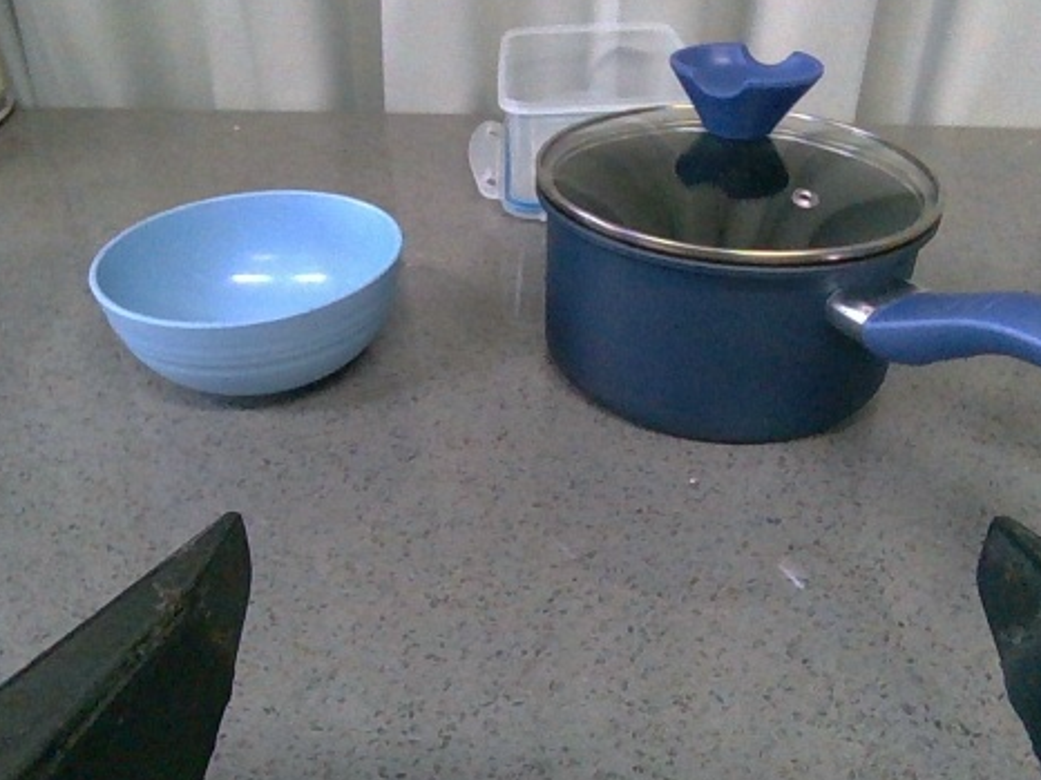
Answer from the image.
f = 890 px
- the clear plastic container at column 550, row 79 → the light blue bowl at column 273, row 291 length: 36.4 centimetres
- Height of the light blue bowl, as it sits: 5.8 centimetres
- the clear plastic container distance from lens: 72.6 centimetres
